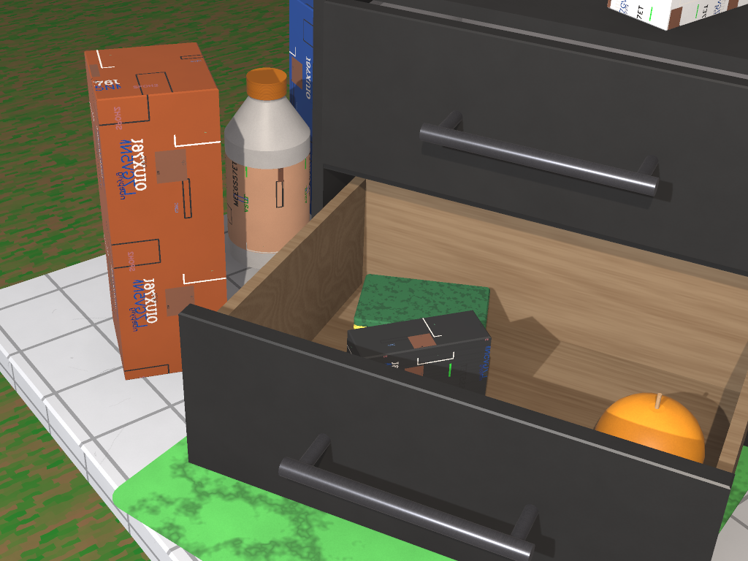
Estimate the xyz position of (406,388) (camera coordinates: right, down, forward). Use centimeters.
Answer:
(1.7, 5.6, 61.2)

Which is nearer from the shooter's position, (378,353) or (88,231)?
(378,353)

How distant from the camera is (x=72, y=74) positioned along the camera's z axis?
2.957 m

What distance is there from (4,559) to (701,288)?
1.176 metres

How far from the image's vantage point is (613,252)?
0.784m

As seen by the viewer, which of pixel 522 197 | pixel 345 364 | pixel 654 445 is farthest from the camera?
pixel 522 197

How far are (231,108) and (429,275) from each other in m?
2.048

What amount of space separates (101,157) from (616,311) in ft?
1.178

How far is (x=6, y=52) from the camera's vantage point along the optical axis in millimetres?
3060

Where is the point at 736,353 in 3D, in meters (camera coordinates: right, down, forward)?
(0.242, 0.049, 0.782)

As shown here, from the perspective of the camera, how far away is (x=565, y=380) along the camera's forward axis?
800 mm

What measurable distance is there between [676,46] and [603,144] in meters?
0.071

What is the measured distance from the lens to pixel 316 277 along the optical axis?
80.5cm

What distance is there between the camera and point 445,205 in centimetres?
82.3

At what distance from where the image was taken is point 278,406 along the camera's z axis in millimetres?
661

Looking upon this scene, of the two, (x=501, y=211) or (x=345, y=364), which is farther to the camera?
(x=501, y=211)

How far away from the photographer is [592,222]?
720 mm

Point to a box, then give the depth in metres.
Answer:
(158, 194), 0.731 metres
